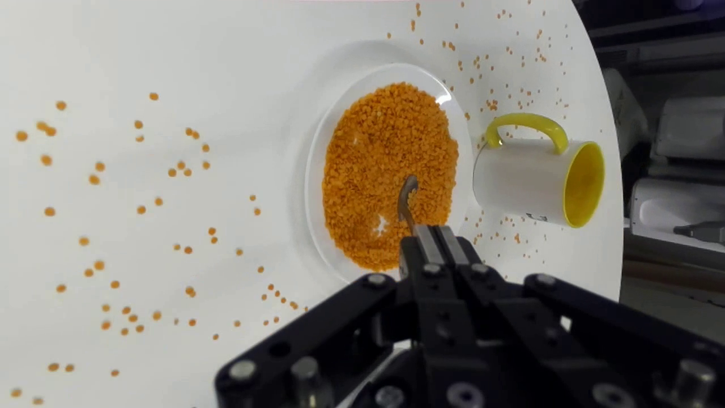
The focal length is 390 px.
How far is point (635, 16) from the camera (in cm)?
155.7
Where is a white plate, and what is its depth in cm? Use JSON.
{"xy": [396, 72], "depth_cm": 30.4}
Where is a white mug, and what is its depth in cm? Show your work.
Pixel: (537, 179)
Endpoints: (528, 216), (552, 120)
Size in pixels = sqrt((552 - 528)^2 + (216 - 120)^2) = 99 px
Actual size: about 9.3 cm
Depth = focal length * actual size / size in pixels = 390 * 9.3 / 99 = 36.6 cm
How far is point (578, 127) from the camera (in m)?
0.539
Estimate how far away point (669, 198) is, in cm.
153.7
